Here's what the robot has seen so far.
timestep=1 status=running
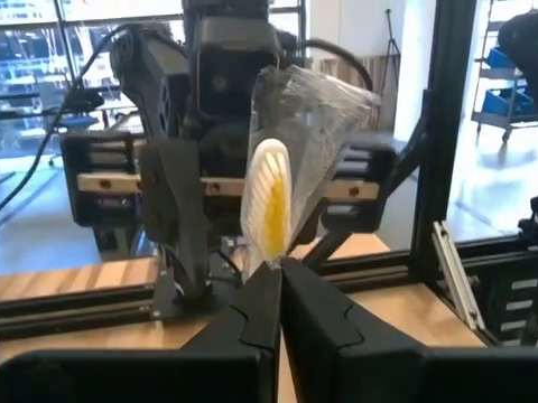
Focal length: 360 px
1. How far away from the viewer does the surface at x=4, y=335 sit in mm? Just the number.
494
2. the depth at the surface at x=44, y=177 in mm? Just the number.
4027
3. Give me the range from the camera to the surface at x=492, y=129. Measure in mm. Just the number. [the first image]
4358
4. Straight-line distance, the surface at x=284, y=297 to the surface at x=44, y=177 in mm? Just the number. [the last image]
4730
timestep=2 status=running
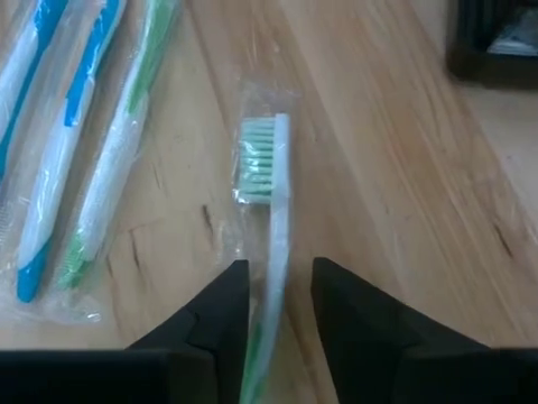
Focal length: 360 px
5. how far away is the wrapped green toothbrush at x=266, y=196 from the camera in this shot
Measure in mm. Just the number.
116
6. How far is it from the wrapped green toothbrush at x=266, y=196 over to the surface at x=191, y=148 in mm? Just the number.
34
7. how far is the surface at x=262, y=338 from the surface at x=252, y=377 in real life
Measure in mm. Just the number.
11
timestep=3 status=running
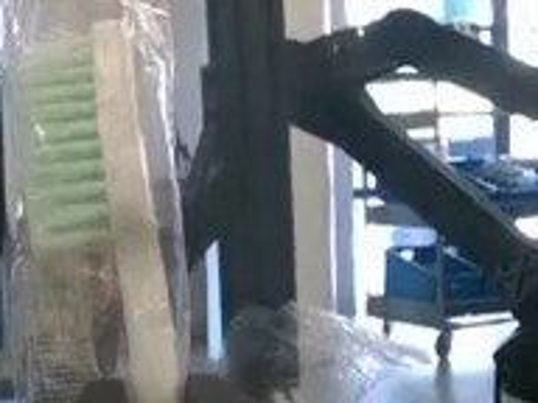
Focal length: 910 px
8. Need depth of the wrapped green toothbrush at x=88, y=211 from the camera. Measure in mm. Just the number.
117
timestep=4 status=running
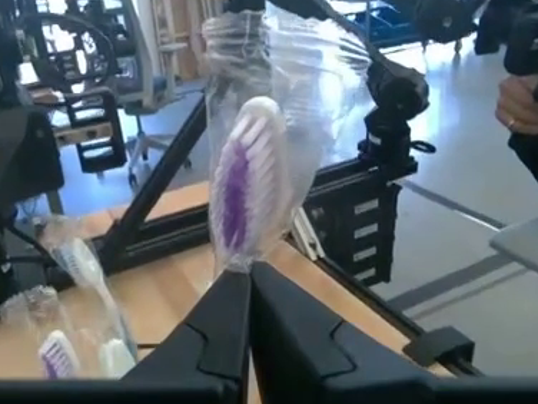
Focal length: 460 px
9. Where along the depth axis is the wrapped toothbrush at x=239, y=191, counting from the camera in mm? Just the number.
101
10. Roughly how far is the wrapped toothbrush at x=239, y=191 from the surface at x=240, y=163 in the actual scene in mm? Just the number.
6
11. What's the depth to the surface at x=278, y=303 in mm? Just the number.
83
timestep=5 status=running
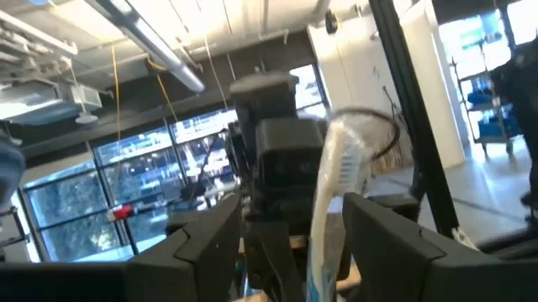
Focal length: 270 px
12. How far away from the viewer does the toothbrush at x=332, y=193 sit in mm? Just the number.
127
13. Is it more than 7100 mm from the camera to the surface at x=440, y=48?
No
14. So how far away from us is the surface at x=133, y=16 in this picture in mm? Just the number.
2222
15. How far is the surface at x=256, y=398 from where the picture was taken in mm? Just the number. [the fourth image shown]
398
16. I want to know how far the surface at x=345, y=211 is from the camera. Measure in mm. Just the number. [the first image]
226
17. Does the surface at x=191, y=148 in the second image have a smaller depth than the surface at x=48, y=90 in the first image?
Yes
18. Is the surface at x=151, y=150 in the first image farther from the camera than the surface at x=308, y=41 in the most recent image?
No
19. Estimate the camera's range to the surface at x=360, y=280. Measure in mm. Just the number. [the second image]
89
